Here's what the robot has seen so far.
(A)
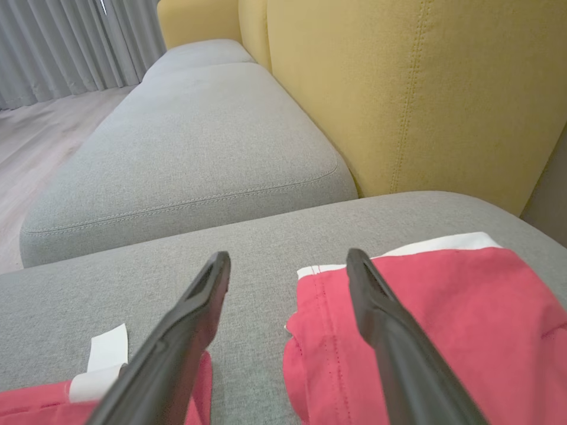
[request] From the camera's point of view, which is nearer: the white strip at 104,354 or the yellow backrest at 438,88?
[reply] the white strip
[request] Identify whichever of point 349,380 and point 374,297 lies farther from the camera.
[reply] point 349,380
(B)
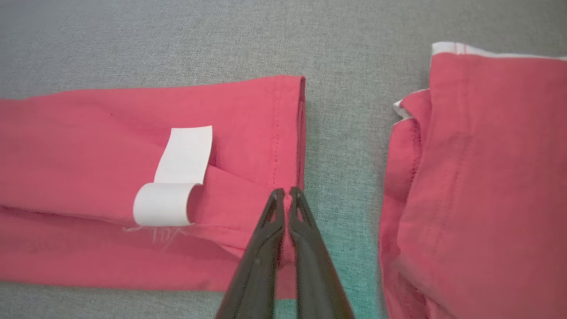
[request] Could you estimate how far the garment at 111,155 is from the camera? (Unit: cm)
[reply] about 12.3 cm
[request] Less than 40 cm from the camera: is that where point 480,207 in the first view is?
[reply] yes
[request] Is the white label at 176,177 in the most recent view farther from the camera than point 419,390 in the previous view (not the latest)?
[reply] yes
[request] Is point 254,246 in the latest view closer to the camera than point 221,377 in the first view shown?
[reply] yes
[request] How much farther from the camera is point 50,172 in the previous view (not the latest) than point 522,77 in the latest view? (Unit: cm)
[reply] 135.9 cm
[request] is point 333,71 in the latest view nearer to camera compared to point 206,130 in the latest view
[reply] no
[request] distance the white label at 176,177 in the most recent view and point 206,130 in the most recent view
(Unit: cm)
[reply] about 3.2 cm
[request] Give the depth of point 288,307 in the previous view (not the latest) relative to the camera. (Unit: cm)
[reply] about 20.8 cm
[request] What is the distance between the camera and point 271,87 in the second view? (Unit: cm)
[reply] about 13.0 cm
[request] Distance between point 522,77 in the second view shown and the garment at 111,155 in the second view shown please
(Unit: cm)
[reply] about 22.0 cm
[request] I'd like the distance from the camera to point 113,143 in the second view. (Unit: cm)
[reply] about 12.7 cm
